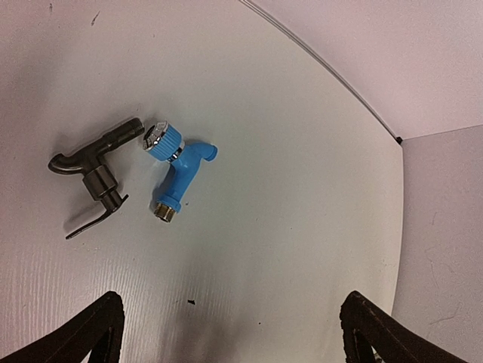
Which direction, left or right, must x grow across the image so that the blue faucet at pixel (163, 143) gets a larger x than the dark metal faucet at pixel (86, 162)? right
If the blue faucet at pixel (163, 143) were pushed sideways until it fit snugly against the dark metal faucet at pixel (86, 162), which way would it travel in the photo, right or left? left
